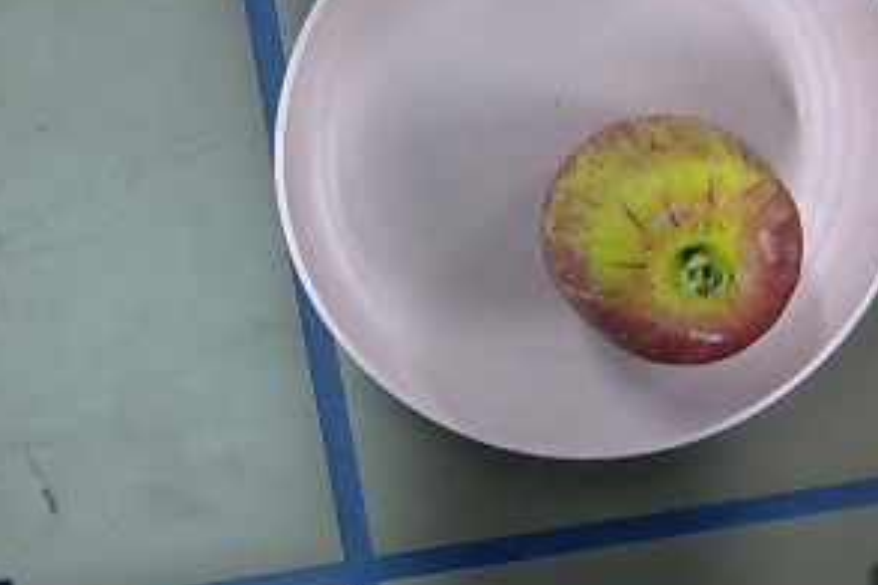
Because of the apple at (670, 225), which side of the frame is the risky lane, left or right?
right
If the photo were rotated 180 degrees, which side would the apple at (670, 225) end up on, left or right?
left
